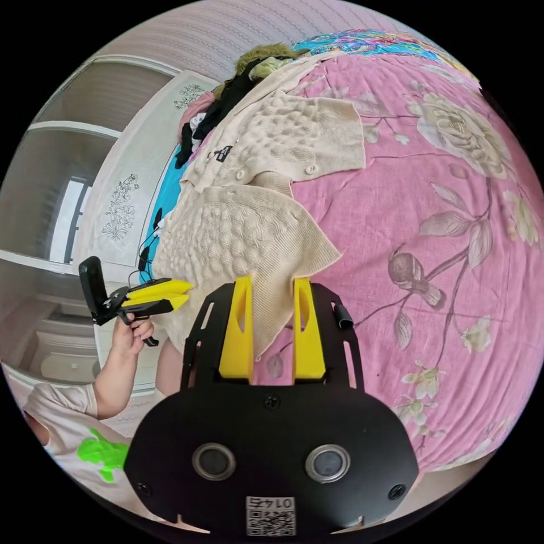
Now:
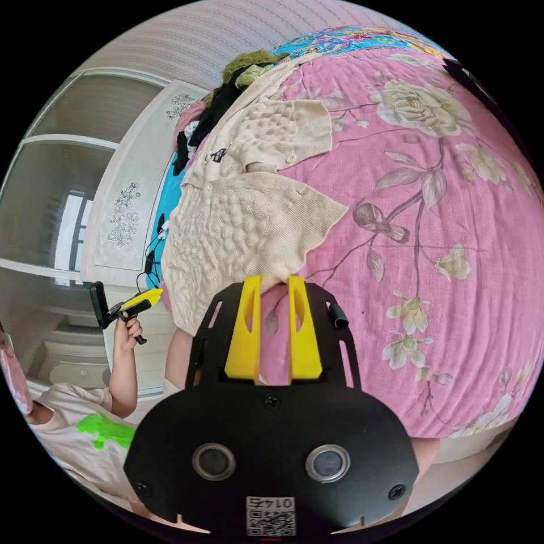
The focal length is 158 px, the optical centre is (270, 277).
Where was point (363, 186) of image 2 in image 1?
[404, 227]
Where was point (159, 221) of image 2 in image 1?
[156, 216]
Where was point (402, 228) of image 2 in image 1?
[440, 290]
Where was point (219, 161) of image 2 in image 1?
[222, 160]
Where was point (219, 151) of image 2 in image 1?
[224, 148]
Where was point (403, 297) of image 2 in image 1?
[423, 366]
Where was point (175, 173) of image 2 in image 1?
[177, 166]
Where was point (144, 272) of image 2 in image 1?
[137, 269]
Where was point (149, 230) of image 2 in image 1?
[145, 225]
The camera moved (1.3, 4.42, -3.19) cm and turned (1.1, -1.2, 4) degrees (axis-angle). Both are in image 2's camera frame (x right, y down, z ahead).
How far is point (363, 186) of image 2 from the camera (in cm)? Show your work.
Match in image 1: (404, 227)
Lens distortion: too large to triangulate
Depth by eye ≈ 12.7 cm
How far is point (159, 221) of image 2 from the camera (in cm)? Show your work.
Match in image 1: (156, 216)
Lens distortion: too large to triangulate
Depth by eye ≈ 69.9 cm
